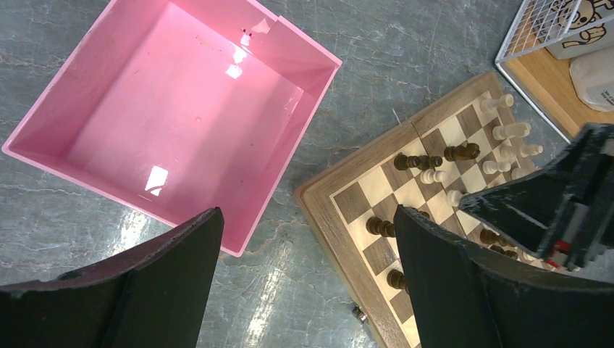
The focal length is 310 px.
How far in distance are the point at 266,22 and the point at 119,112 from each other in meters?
0.14

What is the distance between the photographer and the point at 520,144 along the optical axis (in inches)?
15.21

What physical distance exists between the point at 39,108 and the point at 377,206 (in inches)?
10.54

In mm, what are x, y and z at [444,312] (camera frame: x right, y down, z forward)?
(40, 42, 95)

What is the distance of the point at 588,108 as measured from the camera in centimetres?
45.7

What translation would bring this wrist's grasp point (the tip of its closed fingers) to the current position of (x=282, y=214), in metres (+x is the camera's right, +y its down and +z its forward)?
(-0.026, 0.020, 0.153)

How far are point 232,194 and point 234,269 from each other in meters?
0.07

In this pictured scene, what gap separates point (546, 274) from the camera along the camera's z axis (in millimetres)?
73

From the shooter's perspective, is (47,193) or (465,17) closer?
(47,193)

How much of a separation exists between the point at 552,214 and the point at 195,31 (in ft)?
1.06

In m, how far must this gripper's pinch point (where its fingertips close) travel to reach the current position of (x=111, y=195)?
0.13

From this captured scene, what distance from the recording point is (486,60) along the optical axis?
404 mm

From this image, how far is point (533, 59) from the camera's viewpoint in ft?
1.37

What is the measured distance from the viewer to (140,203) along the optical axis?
0.22 m

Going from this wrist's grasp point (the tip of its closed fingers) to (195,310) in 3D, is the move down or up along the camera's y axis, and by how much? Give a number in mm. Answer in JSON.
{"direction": "down", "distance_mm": 30}

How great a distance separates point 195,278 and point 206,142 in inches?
7.18

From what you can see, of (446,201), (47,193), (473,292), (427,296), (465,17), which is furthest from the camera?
(465,17)

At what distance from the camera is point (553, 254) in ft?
0.71

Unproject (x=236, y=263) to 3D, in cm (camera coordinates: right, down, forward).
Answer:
(-6.9, 8.1, 28.6)

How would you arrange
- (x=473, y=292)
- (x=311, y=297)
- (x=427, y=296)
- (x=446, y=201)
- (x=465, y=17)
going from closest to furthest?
1. (x=473, y=292)
2. (x=427, y=296)
3. (x=311, y=297)
4. (x=446, y=201)
5. (x=465, y=17)

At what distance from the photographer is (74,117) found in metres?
0.22

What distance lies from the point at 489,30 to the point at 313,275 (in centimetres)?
38.4

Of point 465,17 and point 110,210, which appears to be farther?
point 465,17

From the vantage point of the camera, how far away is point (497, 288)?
6.8 centimetres

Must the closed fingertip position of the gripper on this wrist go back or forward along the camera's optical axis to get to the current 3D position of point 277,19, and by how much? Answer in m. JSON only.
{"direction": "forward", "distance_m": 0.077}

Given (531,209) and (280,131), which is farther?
(280,131)

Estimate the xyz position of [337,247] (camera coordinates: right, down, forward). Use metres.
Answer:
(0.024, 0.069, 0.295)
